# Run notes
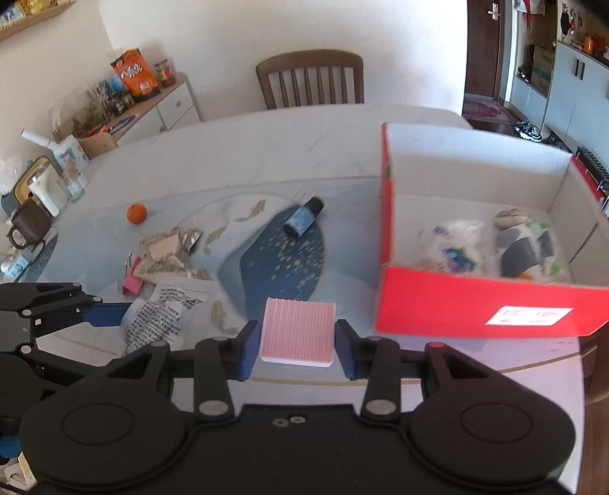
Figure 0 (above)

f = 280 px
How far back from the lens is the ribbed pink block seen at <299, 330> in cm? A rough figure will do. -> 15
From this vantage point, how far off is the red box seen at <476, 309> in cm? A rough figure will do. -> 19
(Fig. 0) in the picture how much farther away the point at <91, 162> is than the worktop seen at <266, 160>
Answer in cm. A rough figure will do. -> 25
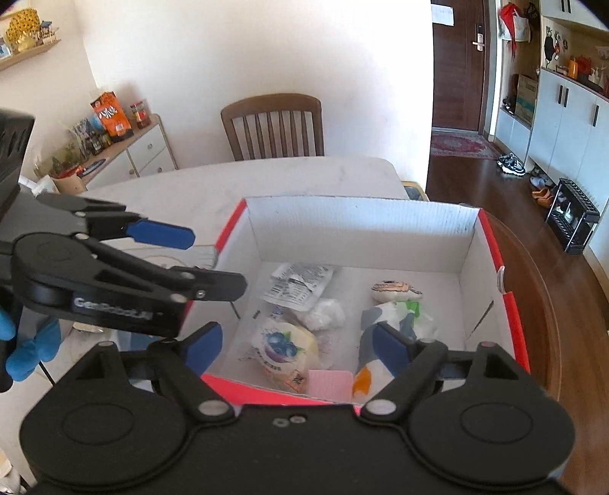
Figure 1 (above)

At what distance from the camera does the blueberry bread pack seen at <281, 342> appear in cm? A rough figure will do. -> 26
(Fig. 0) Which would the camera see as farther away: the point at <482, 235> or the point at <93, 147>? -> point at <93, 147>
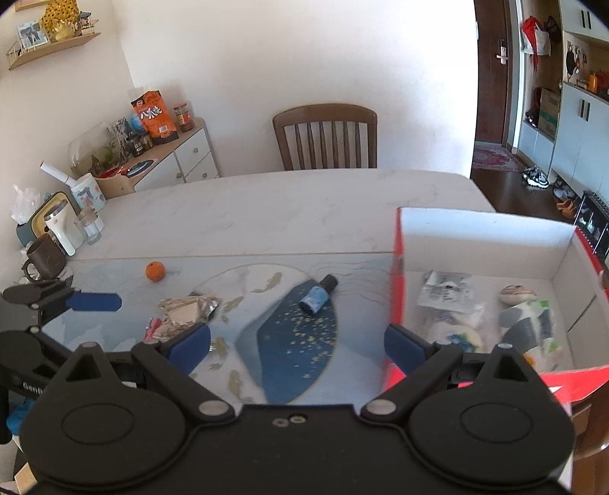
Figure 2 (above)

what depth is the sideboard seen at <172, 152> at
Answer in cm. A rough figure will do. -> 101
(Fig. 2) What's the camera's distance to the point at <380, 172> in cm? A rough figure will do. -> 62
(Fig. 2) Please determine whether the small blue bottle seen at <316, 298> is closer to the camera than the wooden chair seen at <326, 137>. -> yes
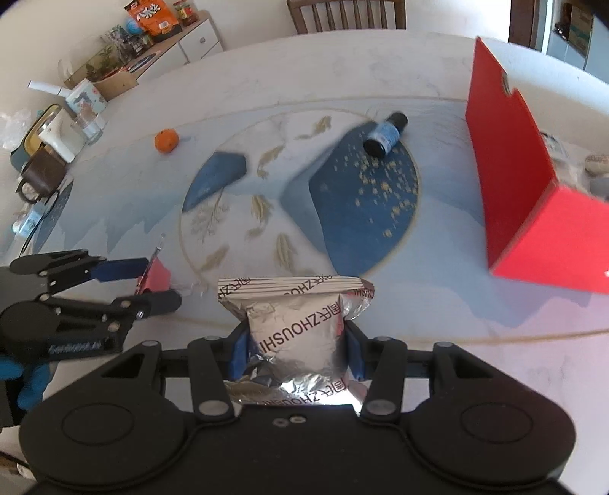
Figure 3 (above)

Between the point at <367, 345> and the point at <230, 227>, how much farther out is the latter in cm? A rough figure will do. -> 17
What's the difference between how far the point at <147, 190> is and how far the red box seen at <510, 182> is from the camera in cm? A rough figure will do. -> 19
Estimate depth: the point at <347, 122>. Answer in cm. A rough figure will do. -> 30
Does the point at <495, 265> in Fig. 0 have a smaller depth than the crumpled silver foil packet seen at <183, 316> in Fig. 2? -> yes
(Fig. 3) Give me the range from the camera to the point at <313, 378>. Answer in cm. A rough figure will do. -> 12
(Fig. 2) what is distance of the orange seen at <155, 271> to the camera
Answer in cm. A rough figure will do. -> 46
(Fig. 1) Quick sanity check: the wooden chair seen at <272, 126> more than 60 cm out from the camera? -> yes
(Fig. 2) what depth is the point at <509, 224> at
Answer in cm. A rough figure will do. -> 29
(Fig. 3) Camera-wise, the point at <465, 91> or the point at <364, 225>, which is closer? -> point at <364, 225>
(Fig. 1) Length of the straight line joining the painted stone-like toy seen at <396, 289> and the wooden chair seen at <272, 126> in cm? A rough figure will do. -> 110
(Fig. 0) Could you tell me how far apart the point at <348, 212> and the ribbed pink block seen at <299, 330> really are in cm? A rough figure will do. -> 25
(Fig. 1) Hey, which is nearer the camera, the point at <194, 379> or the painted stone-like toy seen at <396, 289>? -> point at <194, 379>
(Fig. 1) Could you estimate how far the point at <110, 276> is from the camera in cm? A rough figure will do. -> 10
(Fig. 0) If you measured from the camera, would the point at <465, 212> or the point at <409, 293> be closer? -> point at <409, 293>
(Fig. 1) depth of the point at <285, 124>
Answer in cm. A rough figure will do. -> 115
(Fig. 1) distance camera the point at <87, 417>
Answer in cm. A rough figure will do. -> 4
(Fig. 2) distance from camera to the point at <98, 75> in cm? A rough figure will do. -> 84
